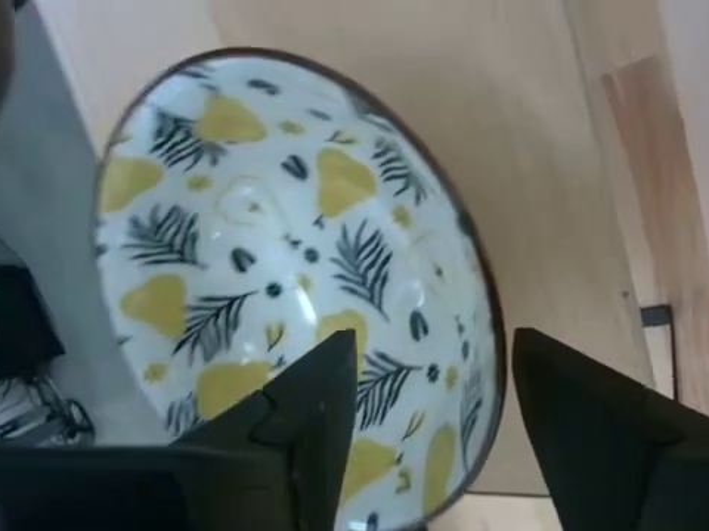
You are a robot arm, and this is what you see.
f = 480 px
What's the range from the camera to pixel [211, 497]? 4.0 cm
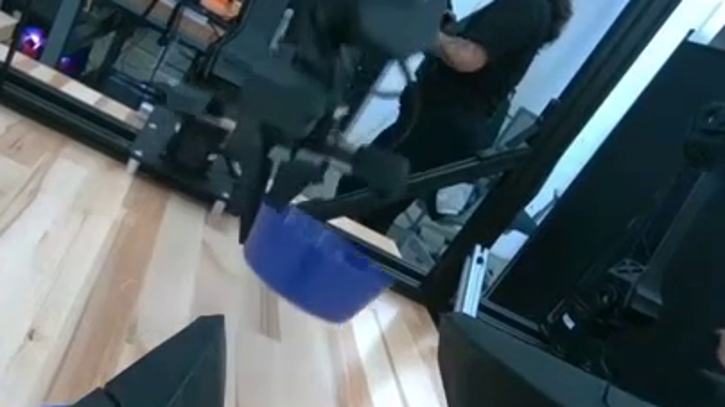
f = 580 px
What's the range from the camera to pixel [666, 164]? 277.0 cm
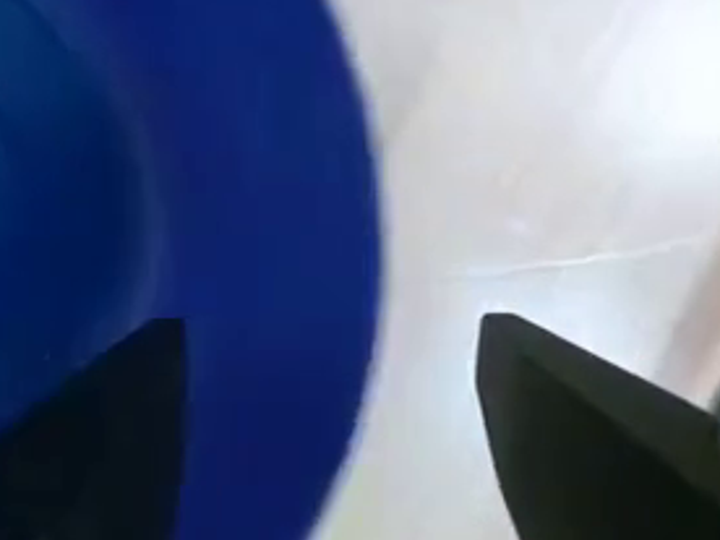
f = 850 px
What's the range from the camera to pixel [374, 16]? 14.1 cm
